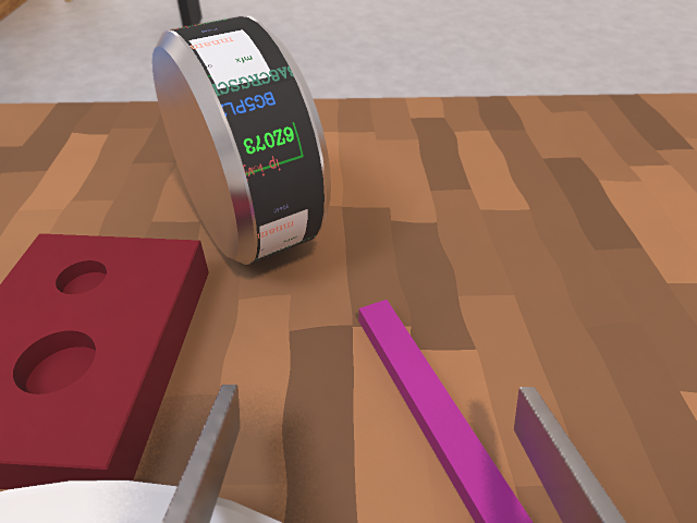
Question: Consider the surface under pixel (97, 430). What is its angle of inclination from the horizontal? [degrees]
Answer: 0°.

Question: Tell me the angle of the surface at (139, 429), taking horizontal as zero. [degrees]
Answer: 90°.

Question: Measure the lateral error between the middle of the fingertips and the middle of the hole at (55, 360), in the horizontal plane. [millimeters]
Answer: 96 millimeters.

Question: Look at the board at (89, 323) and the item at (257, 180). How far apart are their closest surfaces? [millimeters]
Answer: 7 millimeters.

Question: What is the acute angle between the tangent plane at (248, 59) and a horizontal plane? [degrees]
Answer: 27°.

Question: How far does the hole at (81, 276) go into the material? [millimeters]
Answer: 6 millimeters.

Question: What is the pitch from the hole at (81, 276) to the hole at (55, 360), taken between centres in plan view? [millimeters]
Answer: 35 millimeters.

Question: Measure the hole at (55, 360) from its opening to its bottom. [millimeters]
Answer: 8 millimeters.

